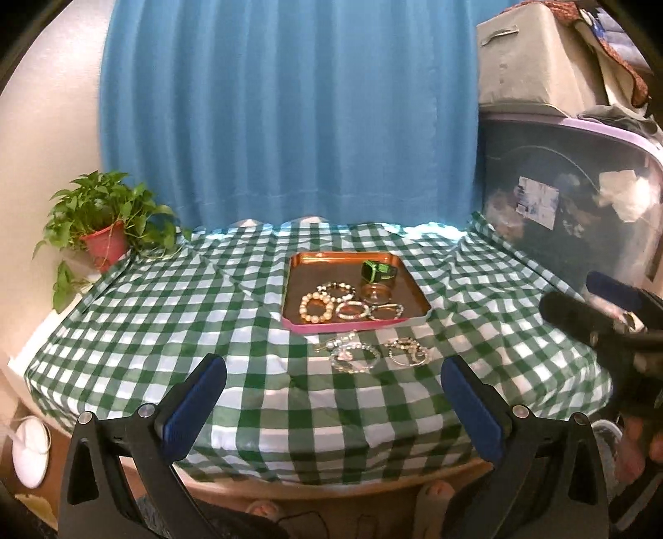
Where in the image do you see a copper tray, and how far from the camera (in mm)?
[305, 265], 572 mm

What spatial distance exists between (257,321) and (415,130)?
63.6 cm

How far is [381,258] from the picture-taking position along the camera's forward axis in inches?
23.63

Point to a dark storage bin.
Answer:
[572, 199]

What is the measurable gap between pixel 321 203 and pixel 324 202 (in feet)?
0.051

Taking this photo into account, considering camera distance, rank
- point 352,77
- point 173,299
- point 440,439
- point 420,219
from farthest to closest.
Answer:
point 420,219 > point 352,77 > point 173,299 > point 440,439

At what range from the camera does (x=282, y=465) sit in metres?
0.239

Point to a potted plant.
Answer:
(104, 232)

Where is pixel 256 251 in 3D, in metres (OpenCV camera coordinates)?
(-0.194, -0.074, 0.627)

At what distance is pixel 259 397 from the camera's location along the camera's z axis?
280mm

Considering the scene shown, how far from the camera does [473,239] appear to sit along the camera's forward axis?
0.744m

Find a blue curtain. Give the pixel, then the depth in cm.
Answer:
(290, 125), 62.2 cm

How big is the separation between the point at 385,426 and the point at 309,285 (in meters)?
0.321

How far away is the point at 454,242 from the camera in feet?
2.358

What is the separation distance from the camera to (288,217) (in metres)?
0.766

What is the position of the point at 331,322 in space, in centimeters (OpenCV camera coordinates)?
(-0.2, 6.8, 40.7)

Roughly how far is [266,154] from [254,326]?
19.90 inches

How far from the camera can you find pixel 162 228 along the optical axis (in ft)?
2.110

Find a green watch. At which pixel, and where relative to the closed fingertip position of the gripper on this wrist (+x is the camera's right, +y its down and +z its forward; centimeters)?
[378, 272], offset (9.0, -5.0, 35.8)

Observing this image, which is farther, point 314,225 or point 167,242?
point 314,225

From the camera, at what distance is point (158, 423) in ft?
0.187

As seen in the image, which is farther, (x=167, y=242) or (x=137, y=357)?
(x=167, y=242)
